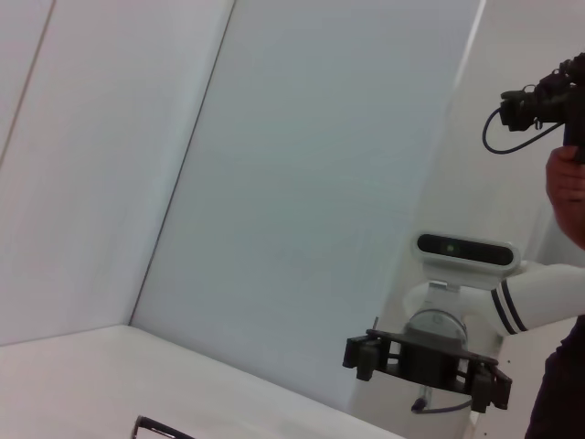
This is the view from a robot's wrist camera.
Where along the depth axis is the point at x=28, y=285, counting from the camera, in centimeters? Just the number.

69.4

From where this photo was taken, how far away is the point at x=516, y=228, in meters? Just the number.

1.938

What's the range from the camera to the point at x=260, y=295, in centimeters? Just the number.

93.0

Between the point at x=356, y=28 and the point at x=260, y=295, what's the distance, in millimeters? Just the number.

465

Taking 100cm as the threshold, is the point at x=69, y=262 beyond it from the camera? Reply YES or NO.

NO.

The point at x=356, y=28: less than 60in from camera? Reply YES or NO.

YES.

